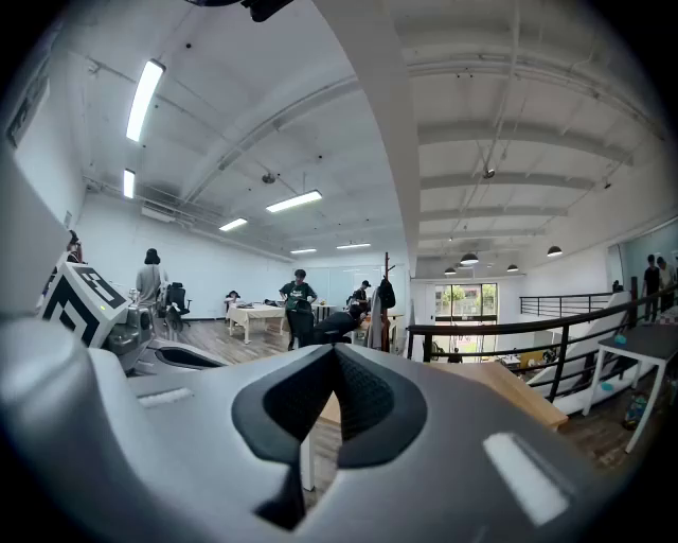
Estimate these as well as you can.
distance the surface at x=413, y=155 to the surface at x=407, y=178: 0.24 m
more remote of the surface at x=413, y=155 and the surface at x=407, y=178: the surface at x=407, y=178
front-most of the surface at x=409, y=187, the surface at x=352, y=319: the surface at x=409, y=187
